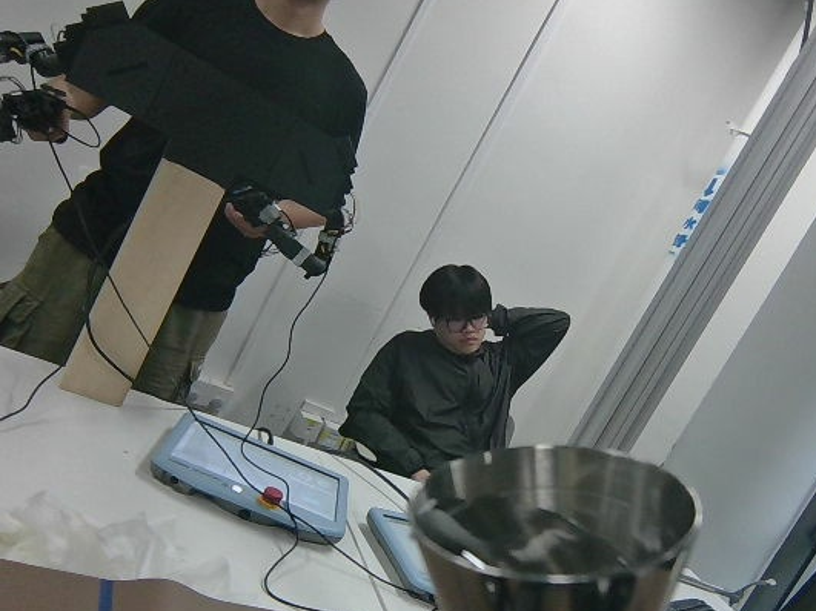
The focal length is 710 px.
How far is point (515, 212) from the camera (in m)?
2.773
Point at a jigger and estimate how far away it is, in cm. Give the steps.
Pixel: (553, 594)
Edge pixels: (437, 587), (675, 587)
Span in pixels = 675 - 437 = 238 px
True span ~ 7.0 cm
Depth = focal length * true span / span in pixels = 710 * 7.0 / 238 = 20.9 cm
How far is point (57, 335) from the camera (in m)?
1.422
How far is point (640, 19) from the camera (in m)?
2.689
